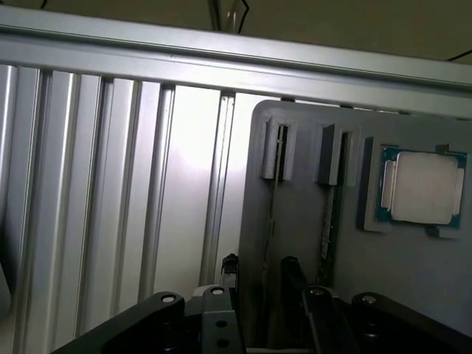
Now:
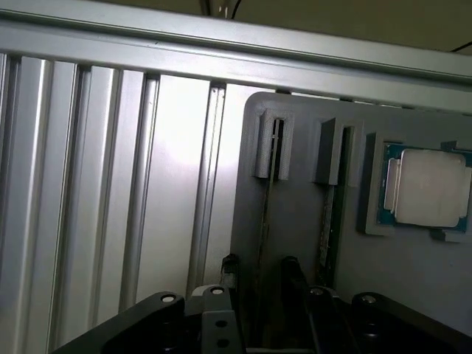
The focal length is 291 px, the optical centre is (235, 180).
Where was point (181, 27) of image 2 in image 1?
[194, 42]
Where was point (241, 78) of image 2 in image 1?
[249, 87]
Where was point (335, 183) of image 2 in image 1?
[335, 183]
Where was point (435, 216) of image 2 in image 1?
[429, 214]
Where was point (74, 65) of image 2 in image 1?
[99, 77]
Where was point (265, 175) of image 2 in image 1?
[271, 177]
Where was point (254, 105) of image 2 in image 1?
[261, 112]
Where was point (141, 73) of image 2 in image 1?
[158, 84]
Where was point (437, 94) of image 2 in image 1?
[433, 100]
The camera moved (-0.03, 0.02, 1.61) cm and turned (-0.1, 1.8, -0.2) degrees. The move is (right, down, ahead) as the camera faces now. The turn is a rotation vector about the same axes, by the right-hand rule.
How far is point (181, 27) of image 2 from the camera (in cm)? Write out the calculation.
Match in image 1: (194, 42)
Lens distortion: small
Without the rotation = (194, 42) rotated by (0.1, -1.8, 0.2) degrees = (185, 41)
Disparity in y = 41 - 27 = 14 px
Pixels from centre = 41 - 180 = -139 px
Depth = (focal length * move down - pixels from centre * move ahead) / disparity = (291 * 0.02 - (-139) * 1.61) / 14 = (5.82 - (-223.79)) / 14 = 229.61 / 14 = 16.4 cm
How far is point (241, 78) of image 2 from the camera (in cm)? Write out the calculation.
Match in image 1: (249, 87)
Lens distortion: small
Without the rotation = (249, 87) rotated by (0.1, -1.8, 0.2) degrees = (240, 87)
Disparity in y = 87 - 78 = 9 px, too small to triangulate
Depth ≈ 17.4 cm
